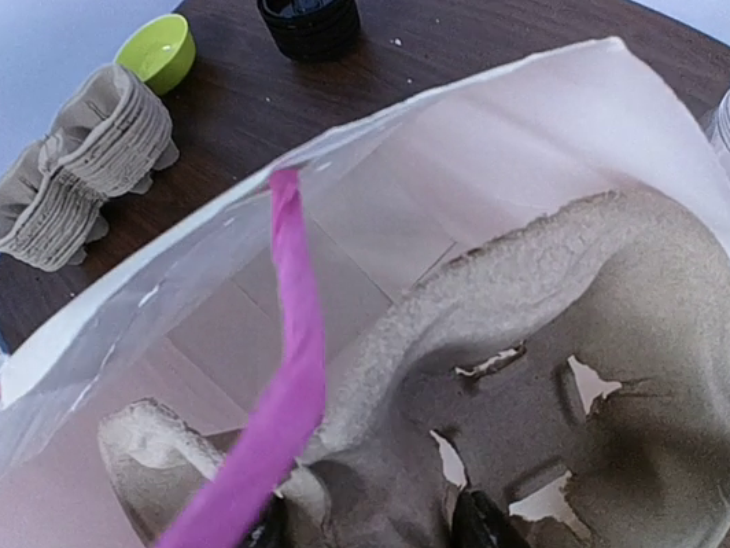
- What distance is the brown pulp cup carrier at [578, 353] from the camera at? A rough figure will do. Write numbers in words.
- One hundred ten millimetres
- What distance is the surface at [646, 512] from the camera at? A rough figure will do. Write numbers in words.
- Ninety-eight millimetres
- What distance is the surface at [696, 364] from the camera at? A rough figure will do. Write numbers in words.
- Ninety-three millimetres
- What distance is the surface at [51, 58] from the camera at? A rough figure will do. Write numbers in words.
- Four hundred ninety-five millimetres
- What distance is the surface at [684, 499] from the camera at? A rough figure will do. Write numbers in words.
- Ninety-four millimetres
